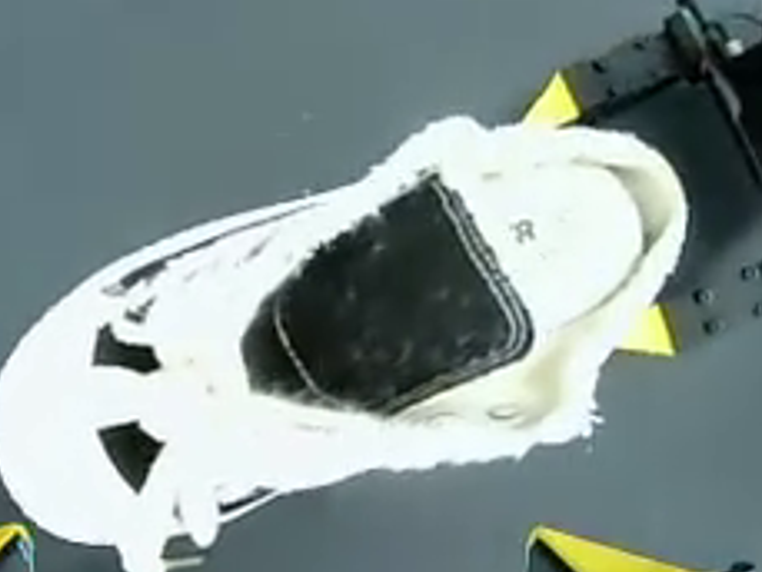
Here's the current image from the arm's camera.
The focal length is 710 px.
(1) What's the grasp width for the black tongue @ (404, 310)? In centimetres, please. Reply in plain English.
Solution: The real width of the black tongue @ (404, 310) is roughly 5cm.
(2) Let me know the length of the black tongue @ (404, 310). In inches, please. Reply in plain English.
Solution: From one end to the other, the black tongue @ (404, 310) is roughly 3in.
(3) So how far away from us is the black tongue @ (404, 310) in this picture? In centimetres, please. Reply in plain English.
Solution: From the viewpoint of this photo, the black tongue @ (404, 310) is 18cm away.
